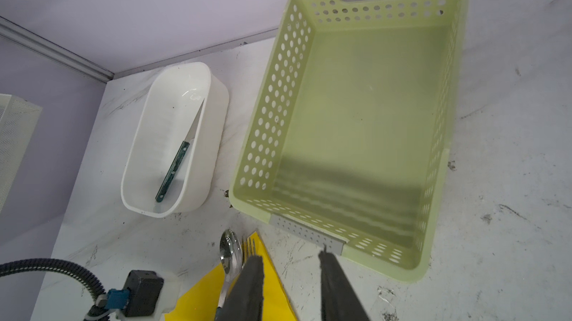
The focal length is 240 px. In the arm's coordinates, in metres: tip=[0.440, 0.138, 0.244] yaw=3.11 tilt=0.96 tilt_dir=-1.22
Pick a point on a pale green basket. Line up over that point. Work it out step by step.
Pale green basket: pixel (276, 87)
Spot straight below the gripper: (361, 250)
Error right in the image ≈ -0.096 m
Error up in the image ≈ 0.189 m
Image right, in the arm's axes = (cos(yaw), sin(yaw)) = (cos(3.11), sin(3.11)) = (-1.000, 0.032)
Image up, in the arm's axes = (-sin(yaw), cos(yaw)) = (-0.032, -1.000)
Move = error right × image right + error up × image up = -0.096 × (-1.000, 0.032) + 0.189 × (-0.032, -1.000) = (0.090, -0.192) m
Goal = tip + move = (0.440, 0.138) + (0.090, -0.192) = (0.530, -0.054) m
Length of the move = √(0.090² + (-0.192)²) = 0.212 m
Lined up before the move (within 0.02 m)? 0.212 ≥ 0.02, so no
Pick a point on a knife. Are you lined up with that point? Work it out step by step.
Knife: pixel (175, 166)
Spot straight below the gripper: (361, 250)
Error right in the image ≈ -0.335 m
Error up in the image ≈ 0.124 m
Image right, in the arm's axes = (cos(yaw), sin(yaw)) = (cos(3.11), sin(3.11)) = (-1.000, 0.032)
Image up, in the arm's axes = (-sin(yaw), cos(yaw)) = (-0.032, -1.000)
Move = error right × image right + error up × image up = -0.335 × (-1.000, 0.032) + 0.124 × (-0.032, -1.000) = (0.331, -0.135) m
Goal = tip + move = (0.440, 0.138) + (0.331, -0.135) = (0.771, 0.003) m
Length of the move = √(0.331² + (-0.135)²) = 0.357 m
Lined up (within 0.02 m)? 0.357 ≥ 0.02, so no
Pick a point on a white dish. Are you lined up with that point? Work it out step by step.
White dish: pixel (214, 129)
Spot straight below the gripper: (361, 250)
Error right in the image ≈ -0.238 m
Error up in the image ≈ 0.172 m
Image right, in the arm's axes = (cos(yaw), sin(yaw)) = (cos(3.11), sin(3.11)) = (-1.000, 0.032)
Image up, in the arm's axes = (-sin(yaw), cos(yaw)) = (-0.032, -1.000)
Move = error right × image right + error up × image up = -0.238 × (-1.000, 0.032) + 0.172 × (-0.032, -1.000) = (0.232, -0.180) m
Goal = tip + move = (0.440, 0.138) + (0.232, -0.180) = (0.672, -0.042) m
Length of the move = √(0.232² + (-0.180)²) = 0.294 m
Lined up (within 0.02 m)? 0.294 ≥ 0.02, so no
